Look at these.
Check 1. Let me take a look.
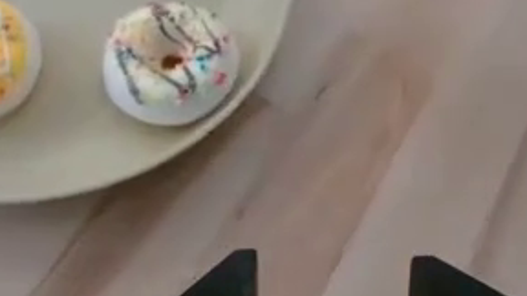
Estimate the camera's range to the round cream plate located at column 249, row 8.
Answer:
254 millimetres.
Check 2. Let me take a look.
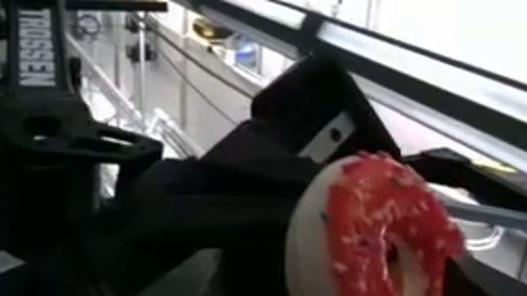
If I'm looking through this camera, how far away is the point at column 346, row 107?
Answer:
234 millimetres.
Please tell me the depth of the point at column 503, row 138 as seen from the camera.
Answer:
1085 millimetres.
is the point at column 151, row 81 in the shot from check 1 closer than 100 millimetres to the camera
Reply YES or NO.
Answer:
NO.
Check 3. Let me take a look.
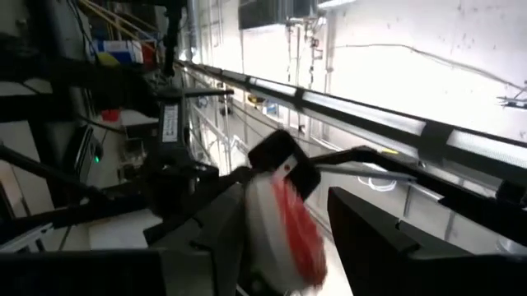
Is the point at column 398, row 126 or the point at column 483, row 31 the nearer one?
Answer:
The point at column 398, row 126.
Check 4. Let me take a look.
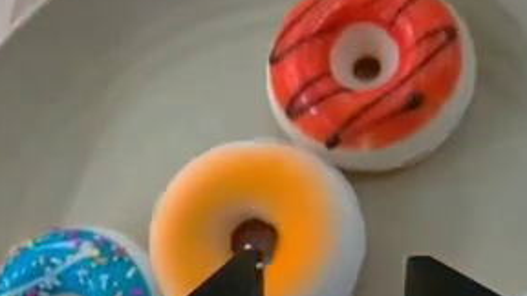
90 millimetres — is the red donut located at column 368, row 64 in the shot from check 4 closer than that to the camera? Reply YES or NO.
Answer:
NO.
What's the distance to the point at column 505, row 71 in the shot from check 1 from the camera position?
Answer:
285 millimetres.
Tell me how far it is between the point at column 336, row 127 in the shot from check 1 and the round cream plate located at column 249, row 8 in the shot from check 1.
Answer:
62 millimetres.
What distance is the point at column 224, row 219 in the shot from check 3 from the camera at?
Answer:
73 millimetres.
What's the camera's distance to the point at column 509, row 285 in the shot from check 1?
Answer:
249 millimetres.
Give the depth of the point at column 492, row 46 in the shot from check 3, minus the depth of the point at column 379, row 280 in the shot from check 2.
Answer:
1440 millimetres.
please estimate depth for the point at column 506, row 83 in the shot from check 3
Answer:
1519 millimetres.
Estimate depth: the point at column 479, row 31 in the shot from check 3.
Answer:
1591 millimetres.
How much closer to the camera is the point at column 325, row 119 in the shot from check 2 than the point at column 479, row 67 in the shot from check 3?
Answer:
1392 millimetres.
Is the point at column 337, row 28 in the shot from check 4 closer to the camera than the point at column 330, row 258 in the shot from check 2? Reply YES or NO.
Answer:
NO.
